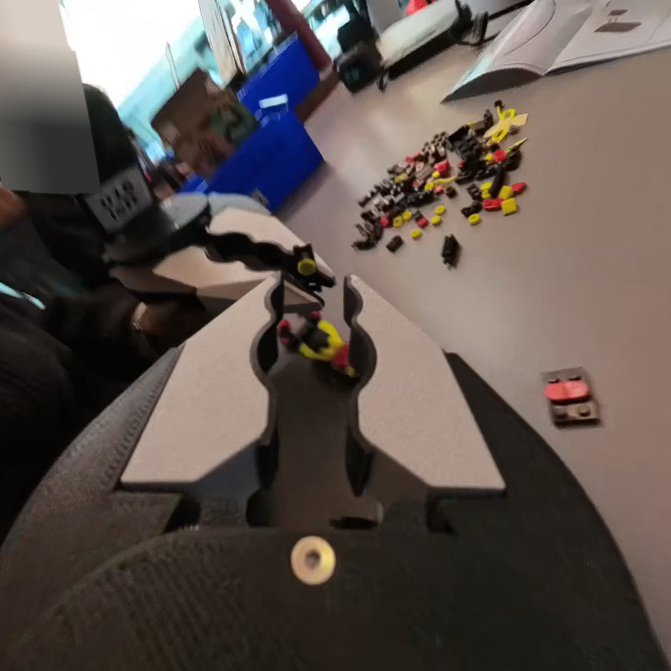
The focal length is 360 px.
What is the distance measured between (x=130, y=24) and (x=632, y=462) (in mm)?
6702

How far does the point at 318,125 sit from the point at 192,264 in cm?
65.2

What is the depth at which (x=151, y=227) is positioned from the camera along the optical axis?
0.222 metres

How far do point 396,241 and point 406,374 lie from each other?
0.236 m

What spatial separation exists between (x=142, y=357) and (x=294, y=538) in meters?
0.325

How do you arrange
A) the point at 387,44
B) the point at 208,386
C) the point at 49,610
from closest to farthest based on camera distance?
1. the point at 49,610
2. the point at 208,386
3. the point at 387,44

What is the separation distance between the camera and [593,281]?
189mm

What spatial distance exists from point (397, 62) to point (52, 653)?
27.65 inches

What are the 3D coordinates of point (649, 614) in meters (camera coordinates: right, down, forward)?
(0.095, 0.084, 0.124)

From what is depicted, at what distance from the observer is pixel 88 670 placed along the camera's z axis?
1.66 inches

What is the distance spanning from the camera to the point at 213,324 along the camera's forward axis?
101mm

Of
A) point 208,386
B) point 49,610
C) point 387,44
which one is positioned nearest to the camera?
point 49,610

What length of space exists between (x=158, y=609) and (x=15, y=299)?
1.308 feet

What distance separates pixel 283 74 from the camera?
0.781 m

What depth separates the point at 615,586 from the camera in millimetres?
56

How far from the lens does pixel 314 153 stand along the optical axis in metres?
0.548

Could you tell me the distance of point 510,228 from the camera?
0.242 m

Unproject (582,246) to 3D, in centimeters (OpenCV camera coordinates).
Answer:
(13.4, -5.1, 20.4)

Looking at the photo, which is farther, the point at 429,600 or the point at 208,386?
the point at 208,386

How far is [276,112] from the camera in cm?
58.1

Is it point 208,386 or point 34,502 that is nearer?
point 34,502

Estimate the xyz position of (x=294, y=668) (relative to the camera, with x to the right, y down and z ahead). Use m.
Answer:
(-0.005, 0.037, 0.044)
